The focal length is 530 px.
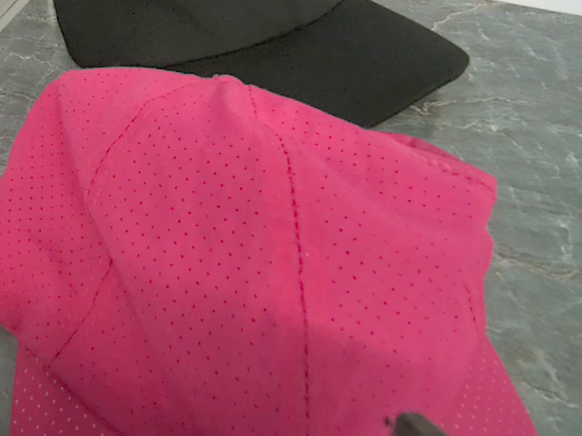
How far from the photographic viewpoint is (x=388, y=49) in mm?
329

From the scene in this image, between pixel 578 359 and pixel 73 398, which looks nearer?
pixel 73 398

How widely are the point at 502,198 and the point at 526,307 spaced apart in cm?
5.6

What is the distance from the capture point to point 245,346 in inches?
7.09

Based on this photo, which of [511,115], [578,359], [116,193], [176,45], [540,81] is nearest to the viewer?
[116,193]

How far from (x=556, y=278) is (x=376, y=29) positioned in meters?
0.151

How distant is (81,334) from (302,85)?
0.171 meters

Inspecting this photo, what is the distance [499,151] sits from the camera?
32.1 centimetres

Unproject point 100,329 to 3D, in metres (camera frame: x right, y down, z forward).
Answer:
(-0.064, 0.036, 0.178)

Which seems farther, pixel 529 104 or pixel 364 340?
pixel 529 104

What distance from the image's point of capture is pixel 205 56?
290 mm

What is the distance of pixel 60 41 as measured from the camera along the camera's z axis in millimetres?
309

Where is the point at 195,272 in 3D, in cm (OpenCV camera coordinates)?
(-3.2, 1.7, 18.0)

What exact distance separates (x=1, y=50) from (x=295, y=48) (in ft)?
0.591

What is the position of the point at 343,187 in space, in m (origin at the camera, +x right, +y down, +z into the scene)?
(0.015, -0.010, 0.191)

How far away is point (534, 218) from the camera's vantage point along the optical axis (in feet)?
0.974

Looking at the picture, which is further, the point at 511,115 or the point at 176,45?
the point at 511,115

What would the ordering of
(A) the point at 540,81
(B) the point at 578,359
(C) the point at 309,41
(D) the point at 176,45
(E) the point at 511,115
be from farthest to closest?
(A) the point at 540,81
(E) the point at 511,115
(C) the point at 309,41
(D) the point at 176,45
(B) the point at 578,359

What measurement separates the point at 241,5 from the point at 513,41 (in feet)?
0.601

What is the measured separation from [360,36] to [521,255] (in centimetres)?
13.4

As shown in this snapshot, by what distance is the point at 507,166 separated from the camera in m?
0.315

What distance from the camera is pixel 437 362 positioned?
19.5 centimetres

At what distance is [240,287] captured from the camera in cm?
18.1
